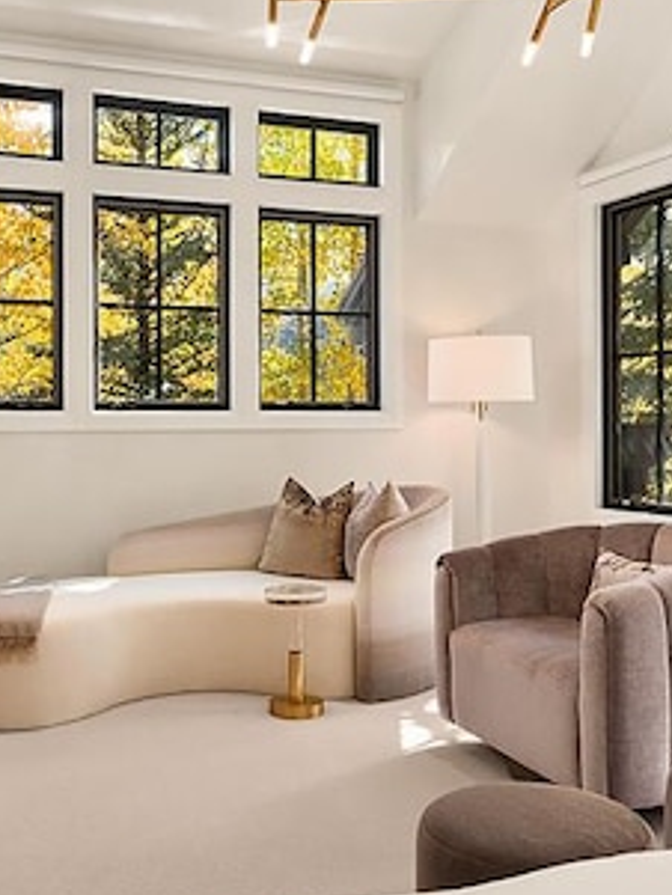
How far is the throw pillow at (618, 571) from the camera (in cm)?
327.3
